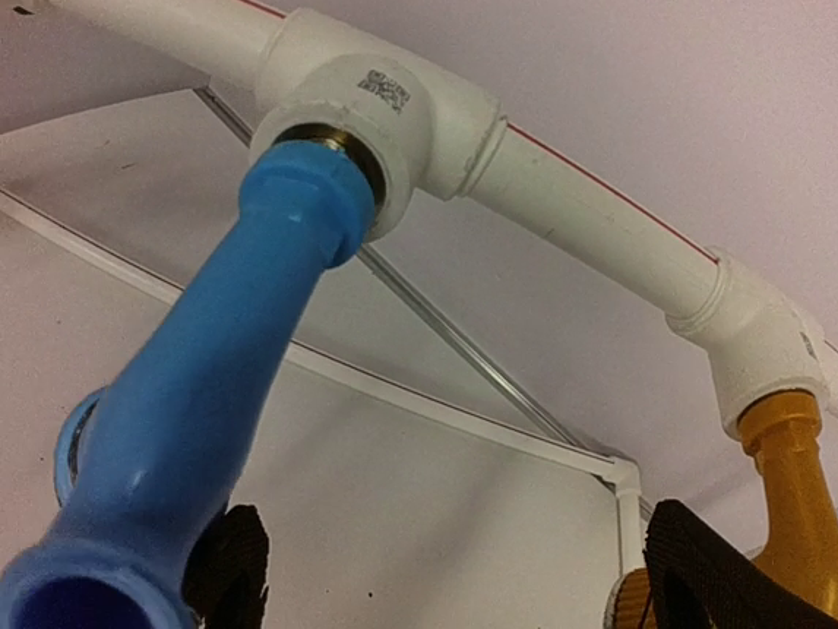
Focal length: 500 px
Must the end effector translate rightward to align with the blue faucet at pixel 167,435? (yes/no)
no

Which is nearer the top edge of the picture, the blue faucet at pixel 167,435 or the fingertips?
the blue faucet at pixel 167,435

